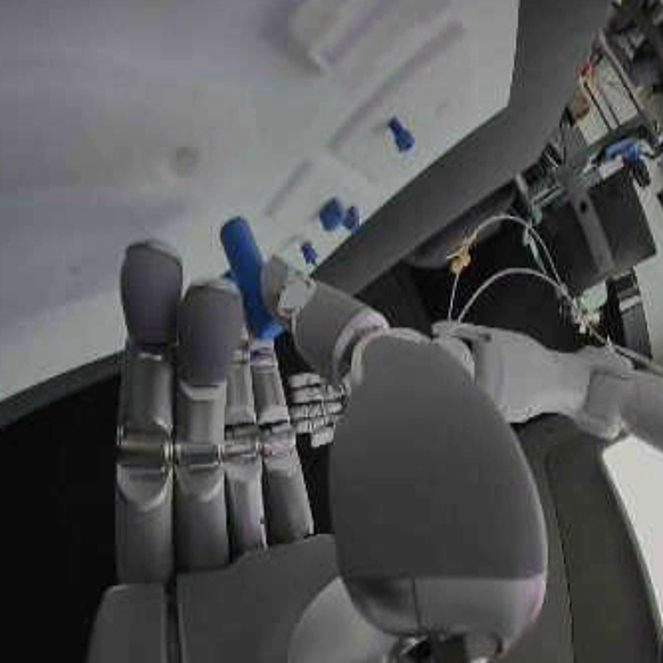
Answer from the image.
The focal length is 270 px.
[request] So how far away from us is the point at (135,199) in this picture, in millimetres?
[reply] 110
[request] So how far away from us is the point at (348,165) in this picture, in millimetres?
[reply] 209
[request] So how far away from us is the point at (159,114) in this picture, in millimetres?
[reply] 86
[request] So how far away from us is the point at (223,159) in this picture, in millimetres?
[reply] 133
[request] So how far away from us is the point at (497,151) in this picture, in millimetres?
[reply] 348
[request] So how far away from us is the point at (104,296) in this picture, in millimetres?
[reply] 146
